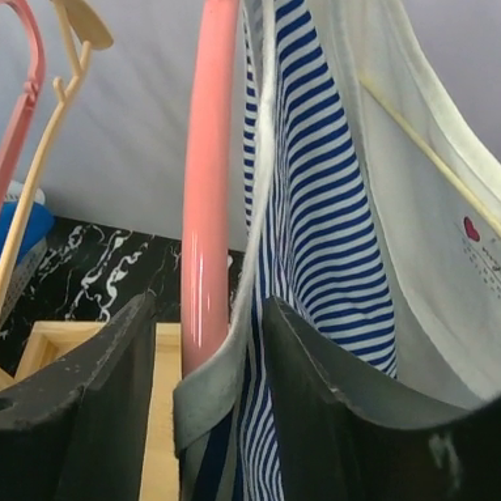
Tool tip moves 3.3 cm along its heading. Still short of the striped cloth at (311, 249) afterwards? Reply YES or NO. YES
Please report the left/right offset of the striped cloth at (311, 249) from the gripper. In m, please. right: 0.049 m
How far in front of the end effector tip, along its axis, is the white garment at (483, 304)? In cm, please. approx. 6.4 cm
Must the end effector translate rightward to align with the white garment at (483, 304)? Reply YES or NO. YES
